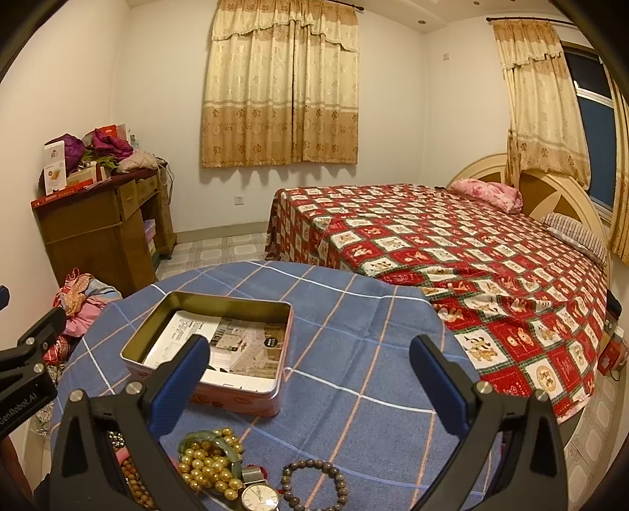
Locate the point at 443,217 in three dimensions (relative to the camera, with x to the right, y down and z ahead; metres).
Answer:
(0.628, -0.234, 0.969)

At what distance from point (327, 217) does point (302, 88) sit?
172.6 cm

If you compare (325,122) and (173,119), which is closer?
(173,119)

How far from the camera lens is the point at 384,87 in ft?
6.497

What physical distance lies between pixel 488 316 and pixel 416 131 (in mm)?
2805

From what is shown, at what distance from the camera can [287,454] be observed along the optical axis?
0.180 metres

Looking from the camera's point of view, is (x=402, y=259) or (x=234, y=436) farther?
(x=402, y=259)

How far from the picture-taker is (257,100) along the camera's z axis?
1712 millimetres

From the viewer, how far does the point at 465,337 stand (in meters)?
0.313

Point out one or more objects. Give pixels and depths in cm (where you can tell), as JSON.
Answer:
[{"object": "red patterned cover", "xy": [452, 252], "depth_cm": 58.3}, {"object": "wristwatch", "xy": [258, 496]}, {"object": "dark bead bracelet", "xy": [315, 486]}, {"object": "green bangle", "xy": [203, 437]}, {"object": "pink tin box", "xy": [236, 401], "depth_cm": 20.8}, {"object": "blue checked tablecloth", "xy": [354, 334], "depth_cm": 33.4}]

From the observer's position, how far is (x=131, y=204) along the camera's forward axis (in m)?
0.977

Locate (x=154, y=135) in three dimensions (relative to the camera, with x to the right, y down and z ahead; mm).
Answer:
(-1352, -1174, 1580)

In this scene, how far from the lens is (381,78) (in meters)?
1.925

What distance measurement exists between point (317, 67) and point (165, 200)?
72.93 inches

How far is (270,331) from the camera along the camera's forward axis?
33.7cm

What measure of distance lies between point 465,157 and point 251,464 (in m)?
2.752

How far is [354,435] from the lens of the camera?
19.9 centimetres
